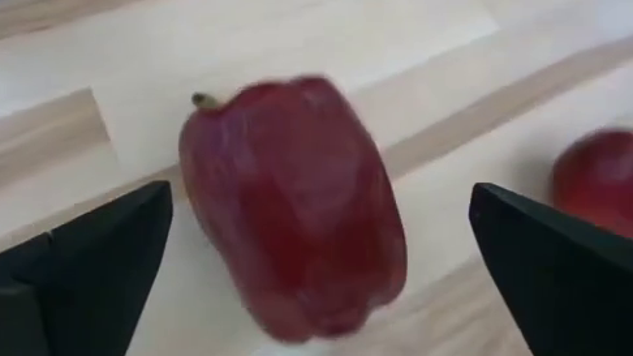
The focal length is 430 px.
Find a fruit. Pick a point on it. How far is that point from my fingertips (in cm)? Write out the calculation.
Where the fingertips would meet: pixel (324, 200), depth ≈ 10.9 cm
Fruit: pixel (289, 191), depth ≈ 12.1 cm
Forward = object depth − fingertip depth = 12.1 − 10.9 = 1.2 cm
Right of the fingertips ≈ -0.9 cm
Down from the fingertips ≈ -0.1 cm
Straight-line distance = √(forward² + right² + down²) = √(1.2² + (-0.9)² + (-0.1)²) = 1.5 cm
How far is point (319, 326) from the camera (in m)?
0.123
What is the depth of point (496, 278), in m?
0.096
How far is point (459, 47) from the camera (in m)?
0.211
